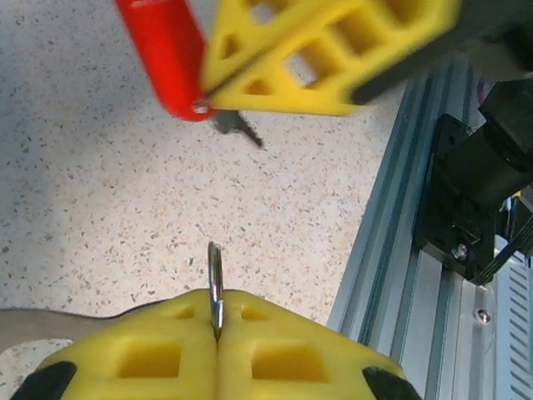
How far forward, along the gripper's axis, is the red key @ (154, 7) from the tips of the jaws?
5.4 cm more.
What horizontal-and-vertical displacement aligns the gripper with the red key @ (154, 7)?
1.7 cm left and 5.2 cm up to line up with the red key @ (154, 7).
